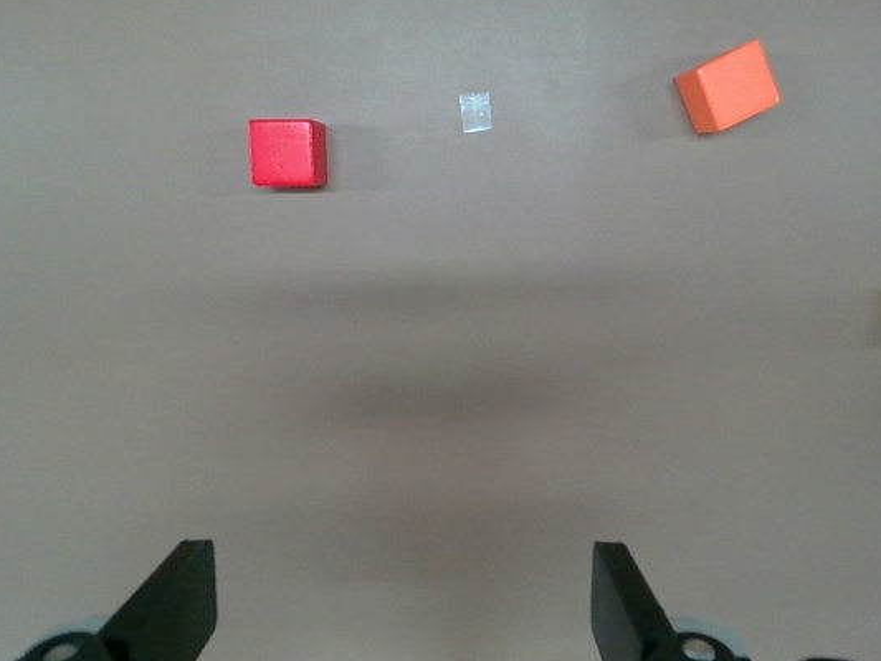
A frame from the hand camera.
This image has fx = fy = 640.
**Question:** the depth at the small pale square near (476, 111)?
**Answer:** I'd estimate 20.5 in.

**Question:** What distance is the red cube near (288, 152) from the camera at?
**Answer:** About 19.0 in.

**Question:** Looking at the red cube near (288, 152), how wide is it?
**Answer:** 2.4 in or so.

